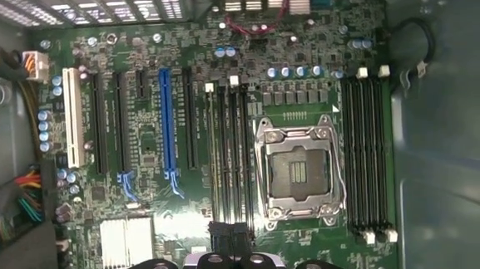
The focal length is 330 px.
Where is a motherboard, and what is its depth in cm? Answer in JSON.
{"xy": [181, 128], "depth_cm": 30.3}
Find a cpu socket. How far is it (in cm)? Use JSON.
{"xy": [301, 184], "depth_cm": 30.4}
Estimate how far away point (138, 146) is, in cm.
30.3
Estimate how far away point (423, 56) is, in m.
0.264
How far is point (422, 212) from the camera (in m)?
0.277
